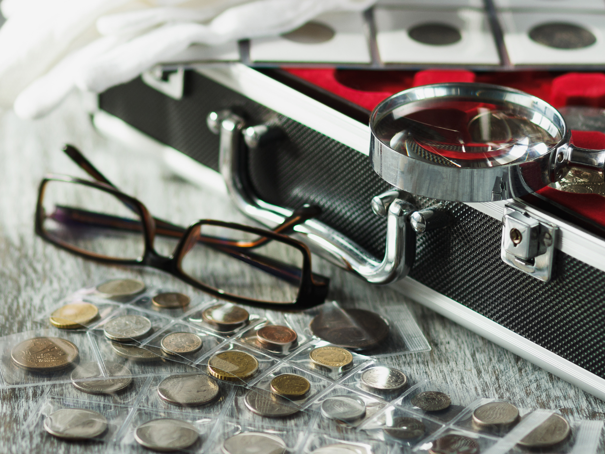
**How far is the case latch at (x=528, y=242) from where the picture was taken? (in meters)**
About 0.55 meters.

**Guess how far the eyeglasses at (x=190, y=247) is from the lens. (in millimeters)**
About 642 millimeters.

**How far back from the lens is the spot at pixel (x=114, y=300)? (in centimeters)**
About 62 centimeters.

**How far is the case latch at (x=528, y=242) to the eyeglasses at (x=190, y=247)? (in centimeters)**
About 18 centimeters.

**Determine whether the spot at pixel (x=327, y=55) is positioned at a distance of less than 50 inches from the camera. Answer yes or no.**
Yes.

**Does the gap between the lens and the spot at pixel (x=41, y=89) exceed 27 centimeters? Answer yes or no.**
Yes.

